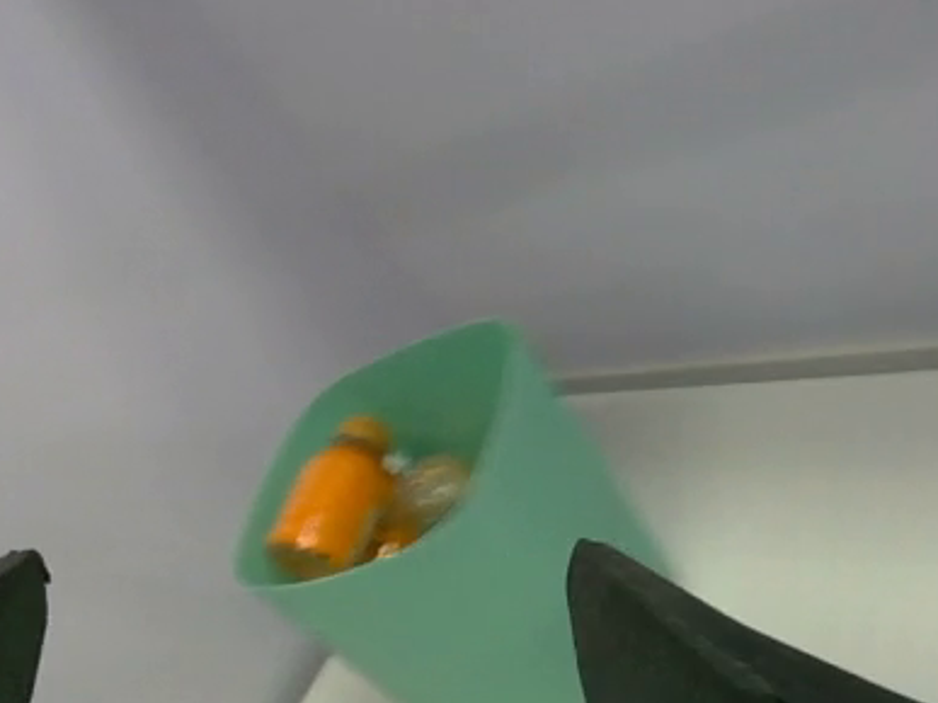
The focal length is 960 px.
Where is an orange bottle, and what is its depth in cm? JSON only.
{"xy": [321, 536], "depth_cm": 65.1}
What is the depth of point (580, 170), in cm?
78.8
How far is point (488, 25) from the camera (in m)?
0.72
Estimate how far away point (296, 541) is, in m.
0.65
